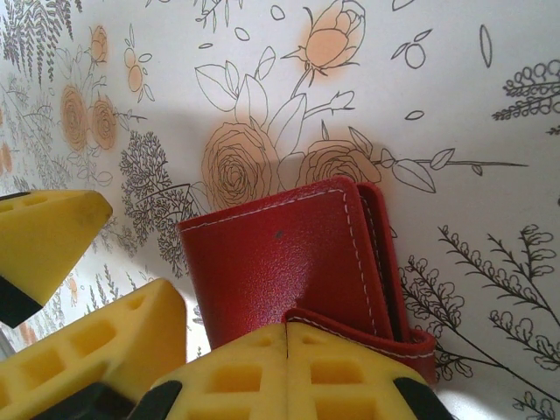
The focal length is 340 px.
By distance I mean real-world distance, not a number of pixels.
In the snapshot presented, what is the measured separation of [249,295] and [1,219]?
0.395 ft

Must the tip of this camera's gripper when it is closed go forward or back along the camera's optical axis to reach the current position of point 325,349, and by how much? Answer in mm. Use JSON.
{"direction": "back", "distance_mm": 19}

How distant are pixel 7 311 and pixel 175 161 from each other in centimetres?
11.1

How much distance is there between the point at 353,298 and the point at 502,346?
3.5cm

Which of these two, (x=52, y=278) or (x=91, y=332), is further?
(x=52, y=278)

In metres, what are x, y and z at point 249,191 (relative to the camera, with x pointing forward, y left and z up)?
(0.122, 0.012, 0.007)

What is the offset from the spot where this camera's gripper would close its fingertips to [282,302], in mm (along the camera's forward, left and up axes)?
(5, 1, 9)

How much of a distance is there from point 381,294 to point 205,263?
0.192 ft

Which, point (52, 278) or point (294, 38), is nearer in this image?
point (294, 38)

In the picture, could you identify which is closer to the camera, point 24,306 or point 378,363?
point 378,363

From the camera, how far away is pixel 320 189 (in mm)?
86

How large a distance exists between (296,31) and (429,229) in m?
0.07

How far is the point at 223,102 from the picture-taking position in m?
0.12

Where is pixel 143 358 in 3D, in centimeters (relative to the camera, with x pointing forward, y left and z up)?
(8.5, 3.5, -3.7)

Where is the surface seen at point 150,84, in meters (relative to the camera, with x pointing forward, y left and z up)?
(0.150, 0.059, 0.055)

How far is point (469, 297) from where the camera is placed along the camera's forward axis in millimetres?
81

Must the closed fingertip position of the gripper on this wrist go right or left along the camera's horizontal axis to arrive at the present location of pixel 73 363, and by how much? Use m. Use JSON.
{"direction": "left", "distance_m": 0.051}

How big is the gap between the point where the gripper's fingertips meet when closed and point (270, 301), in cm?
1.2

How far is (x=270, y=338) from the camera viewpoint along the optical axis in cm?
8.0

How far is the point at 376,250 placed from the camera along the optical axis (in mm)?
89

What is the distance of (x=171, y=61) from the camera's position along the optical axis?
138 millimetres

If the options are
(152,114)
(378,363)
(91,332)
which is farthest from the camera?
(152,114)

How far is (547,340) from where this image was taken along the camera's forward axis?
72mm

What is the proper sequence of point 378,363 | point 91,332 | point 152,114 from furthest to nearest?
point 152,114, point 91,332, point 378,363

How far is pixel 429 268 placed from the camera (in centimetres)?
8.5

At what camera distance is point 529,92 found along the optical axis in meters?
0.07

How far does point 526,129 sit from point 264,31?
77 mm
